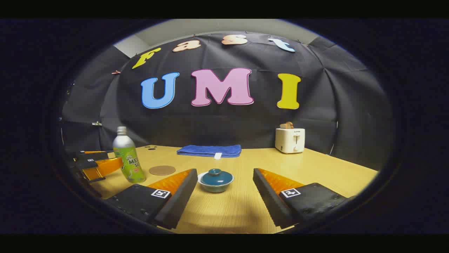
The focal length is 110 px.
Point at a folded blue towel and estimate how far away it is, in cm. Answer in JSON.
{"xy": [209, 150], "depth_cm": 56.7}
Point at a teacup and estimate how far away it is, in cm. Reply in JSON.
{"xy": [215, 181], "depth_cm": 19.3}
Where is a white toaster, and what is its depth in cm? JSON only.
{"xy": [289, 140], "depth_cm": 46.5}
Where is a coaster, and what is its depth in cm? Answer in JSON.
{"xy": [162, 170], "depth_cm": 28.9}
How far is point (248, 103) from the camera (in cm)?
56.9
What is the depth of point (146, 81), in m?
0.470
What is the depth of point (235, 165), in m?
0.387
